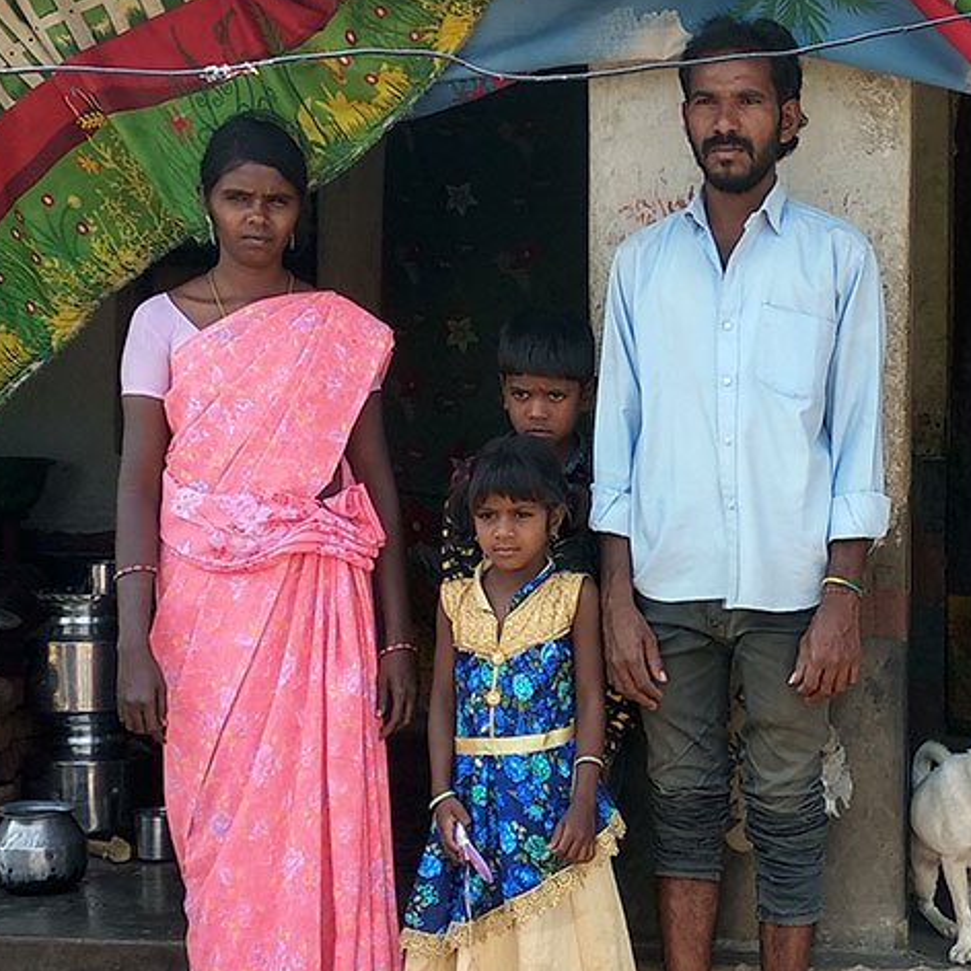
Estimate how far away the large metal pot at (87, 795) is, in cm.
593.6
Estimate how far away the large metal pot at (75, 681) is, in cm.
597.3
